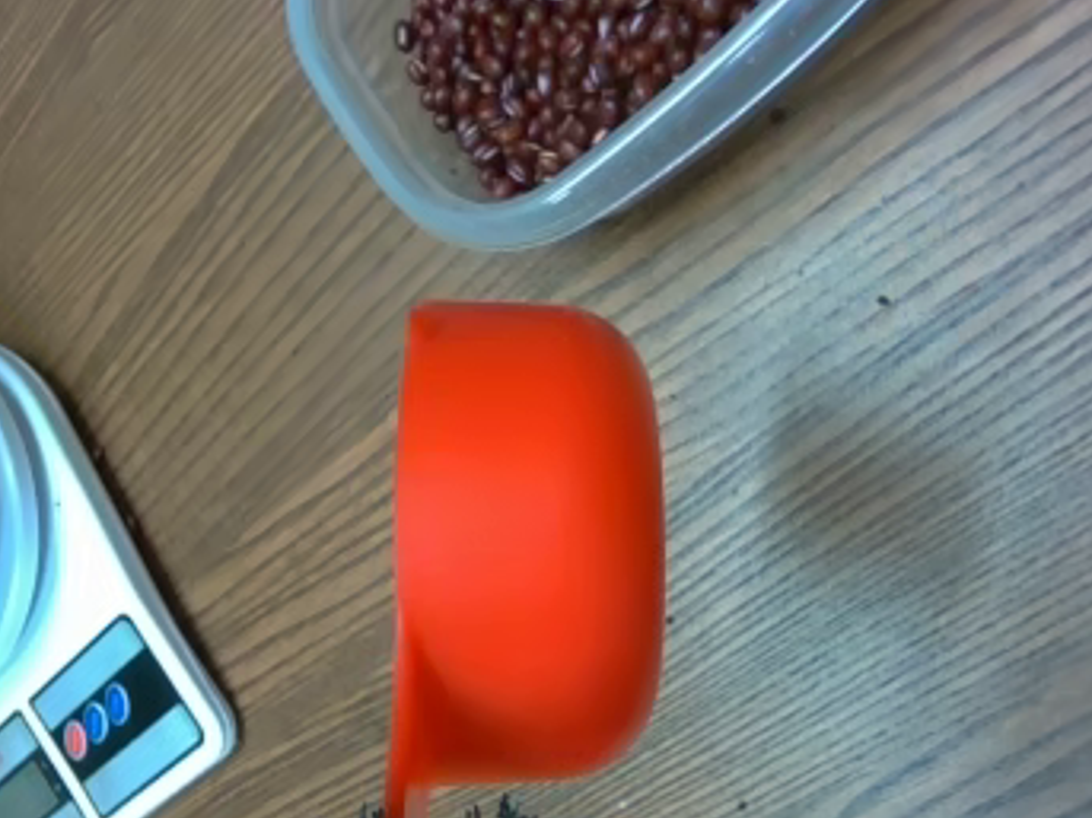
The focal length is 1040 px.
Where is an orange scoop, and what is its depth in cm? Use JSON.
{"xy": [530, 444], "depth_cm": 9.4}
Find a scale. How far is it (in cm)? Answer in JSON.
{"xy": [71, 720], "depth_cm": 38.9}
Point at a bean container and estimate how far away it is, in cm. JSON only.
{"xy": [361, 62], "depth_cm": 26.7}
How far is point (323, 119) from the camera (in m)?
0.347
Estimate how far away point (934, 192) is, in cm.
25.6
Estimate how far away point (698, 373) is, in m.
0.288
